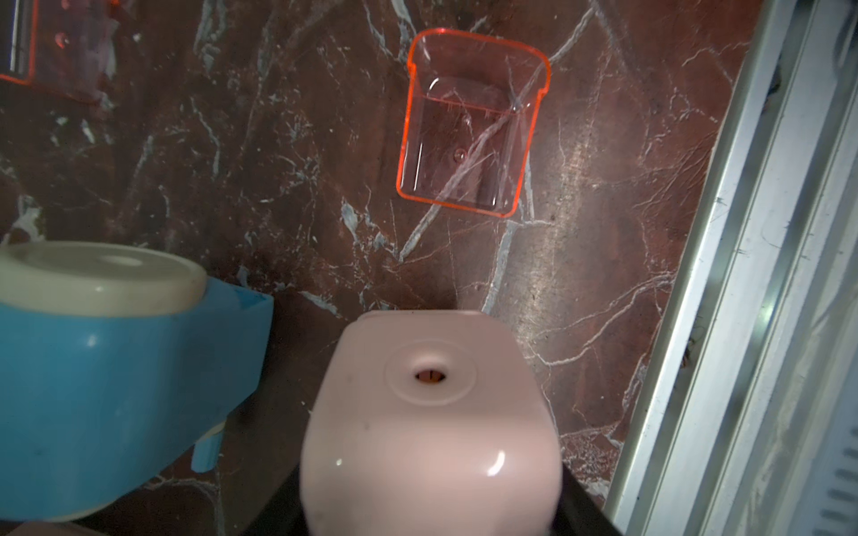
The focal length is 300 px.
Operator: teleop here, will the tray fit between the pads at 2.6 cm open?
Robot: No.
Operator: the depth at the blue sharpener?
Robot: About 8.5 cm.
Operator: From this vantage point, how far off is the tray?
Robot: About 15.0 cm.
